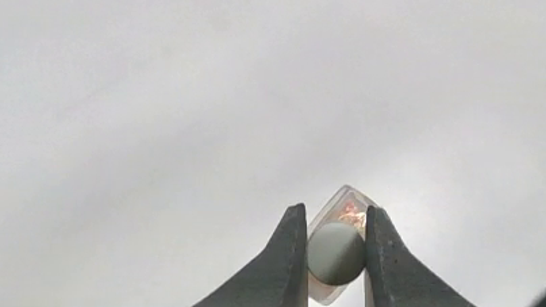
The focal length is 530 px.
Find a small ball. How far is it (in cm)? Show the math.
Position in the image: (335, 246)
Edge pixels: (335, 222), (335, 284)
Size in the image = 284 - 222 = 62 px
Real size ≈ 1.5 cm
Distance from the camera = focal length × real size / size in the image = 530 × 1.5 / 62 = 12.8 cm
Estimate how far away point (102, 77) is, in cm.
54.9
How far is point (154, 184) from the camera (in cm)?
52.7
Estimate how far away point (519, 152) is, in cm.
59.2
